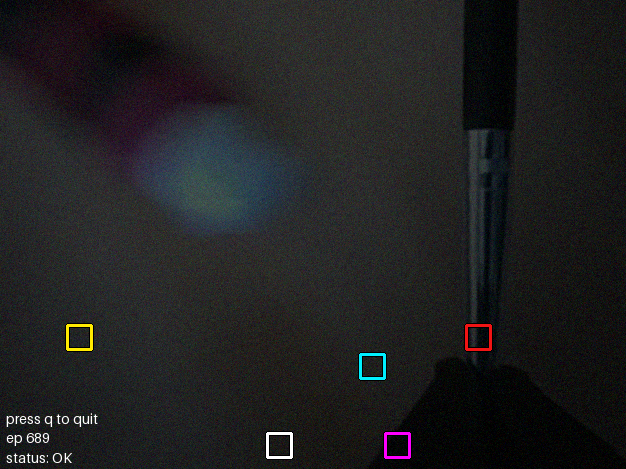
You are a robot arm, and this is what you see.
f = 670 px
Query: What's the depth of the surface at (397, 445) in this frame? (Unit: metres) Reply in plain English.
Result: From the lens, the surface at (397, 445) is about 0.075 metres away.
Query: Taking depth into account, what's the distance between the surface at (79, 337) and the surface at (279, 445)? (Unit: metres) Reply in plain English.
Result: The surface at (79, 337) and the surface at (279, 445) sit about 0.071 metres from each other.
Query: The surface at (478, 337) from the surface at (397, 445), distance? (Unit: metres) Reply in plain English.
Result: The direct distance between the surface at (478, 337) and the surface at (397, 445) works out to 0.030 metres.
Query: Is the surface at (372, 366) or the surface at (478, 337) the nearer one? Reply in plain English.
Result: Comparing how far the surface at (372, 366) and the surface at (478, 337) are from the camera, the nearer is the surface at (478, 337).
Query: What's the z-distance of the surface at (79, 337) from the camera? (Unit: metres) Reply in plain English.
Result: The camera is separated from the surface at (79, 337) by 0.217 metres.
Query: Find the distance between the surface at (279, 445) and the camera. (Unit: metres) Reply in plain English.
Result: From the look of it, the surface at (279, 445) is 0.197 metres from the camera.
